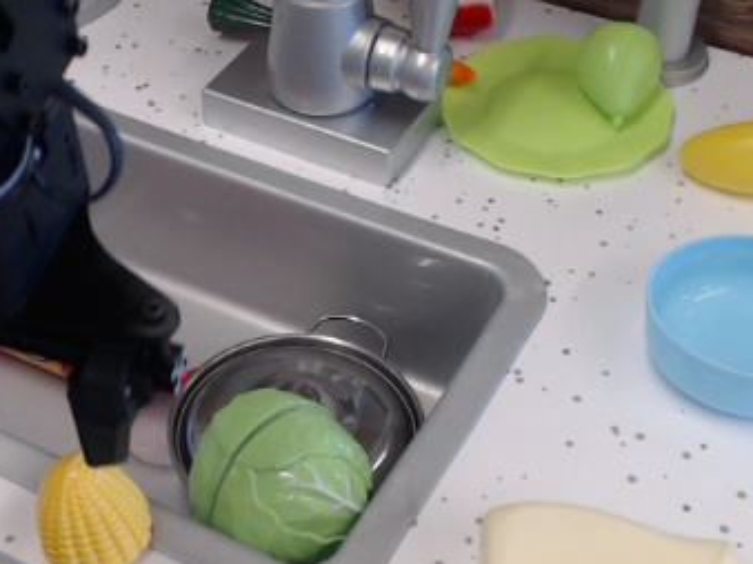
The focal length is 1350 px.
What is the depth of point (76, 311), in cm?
33.1
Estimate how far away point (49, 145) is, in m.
0.323
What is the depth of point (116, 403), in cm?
34.4
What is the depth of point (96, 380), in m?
0.338
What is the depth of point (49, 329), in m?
0.350
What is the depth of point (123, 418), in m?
0.351
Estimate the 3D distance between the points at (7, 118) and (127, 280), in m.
0.066
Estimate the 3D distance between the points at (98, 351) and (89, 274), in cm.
2.0
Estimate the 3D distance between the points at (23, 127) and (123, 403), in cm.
8.5
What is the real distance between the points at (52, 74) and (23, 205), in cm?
3.6
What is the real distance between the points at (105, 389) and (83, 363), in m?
0.009
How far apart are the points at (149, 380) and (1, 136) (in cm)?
7.9
